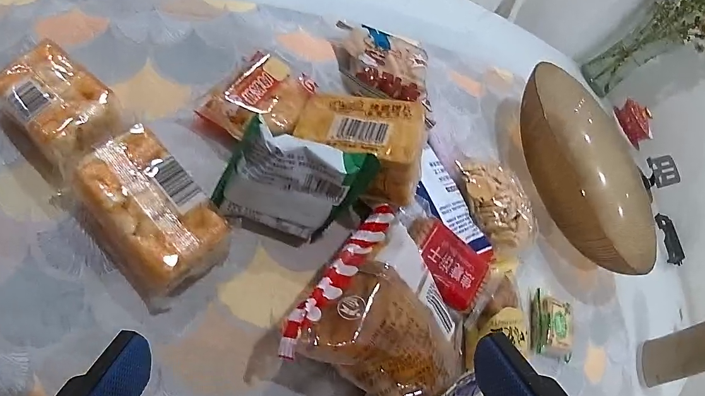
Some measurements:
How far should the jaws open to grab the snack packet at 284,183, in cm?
6.8 cm
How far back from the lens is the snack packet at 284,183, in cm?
19.5 cm
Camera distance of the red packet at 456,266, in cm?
22.0 cm
